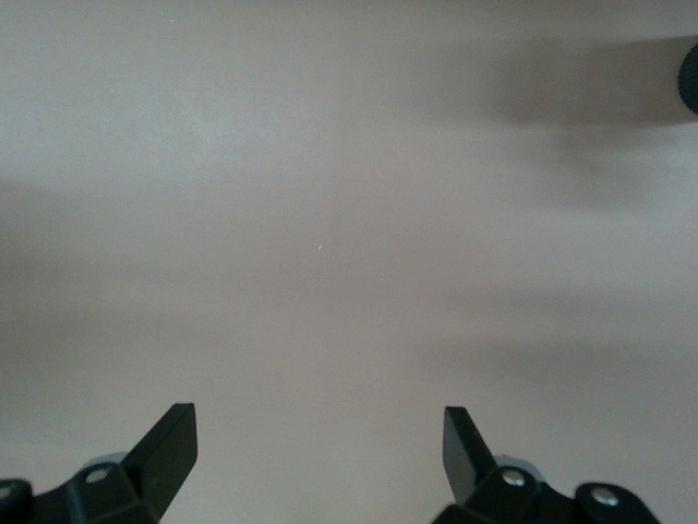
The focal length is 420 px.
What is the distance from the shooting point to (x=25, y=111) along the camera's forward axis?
1.829 feet

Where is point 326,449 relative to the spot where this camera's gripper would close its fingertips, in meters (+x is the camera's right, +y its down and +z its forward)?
(-0.026, 0.210, 0.449)

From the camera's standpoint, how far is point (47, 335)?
0.61m

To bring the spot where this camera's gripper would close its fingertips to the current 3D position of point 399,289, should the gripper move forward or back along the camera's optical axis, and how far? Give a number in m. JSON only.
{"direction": "forward", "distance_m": 0.398}

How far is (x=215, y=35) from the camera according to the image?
522 mm

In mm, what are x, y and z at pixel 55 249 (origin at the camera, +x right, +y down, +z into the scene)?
(-418, -20, 589)

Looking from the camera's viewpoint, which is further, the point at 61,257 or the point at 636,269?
the point at 61,257

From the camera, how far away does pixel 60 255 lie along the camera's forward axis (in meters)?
0.59

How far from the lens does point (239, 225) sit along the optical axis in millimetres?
563

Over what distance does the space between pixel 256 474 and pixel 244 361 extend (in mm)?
180

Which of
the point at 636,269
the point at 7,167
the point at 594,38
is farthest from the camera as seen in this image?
the point at 7,167

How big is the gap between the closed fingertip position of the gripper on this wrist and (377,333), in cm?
41.5

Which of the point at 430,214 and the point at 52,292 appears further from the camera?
the point at 52,292

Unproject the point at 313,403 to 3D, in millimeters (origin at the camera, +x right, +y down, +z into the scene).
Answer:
(-55, 199, 602)

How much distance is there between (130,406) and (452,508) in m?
0.66

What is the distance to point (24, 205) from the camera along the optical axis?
0.58 m

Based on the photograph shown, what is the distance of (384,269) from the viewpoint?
0.56 metres

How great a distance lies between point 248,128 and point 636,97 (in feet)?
1.56

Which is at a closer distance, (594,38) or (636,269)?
(594,38)

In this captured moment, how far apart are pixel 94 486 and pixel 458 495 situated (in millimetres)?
102

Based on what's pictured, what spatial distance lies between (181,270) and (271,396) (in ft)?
0.72

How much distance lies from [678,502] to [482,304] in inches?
15.75

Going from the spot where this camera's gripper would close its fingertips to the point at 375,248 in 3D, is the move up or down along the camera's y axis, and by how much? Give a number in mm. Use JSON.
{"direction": "up", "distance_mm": 80}

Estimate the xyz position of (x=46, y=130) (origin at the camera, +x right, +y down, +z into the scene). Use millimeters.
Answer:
(-409, -178, 560)

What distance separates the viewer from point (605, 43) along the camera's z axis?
490 millimetres

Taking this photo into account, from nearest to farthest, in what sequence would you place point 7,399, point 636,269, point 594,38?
point 594,38 → point 636,269 → point 7,399

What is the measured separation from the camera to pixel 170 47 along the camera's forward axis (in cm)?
52.8
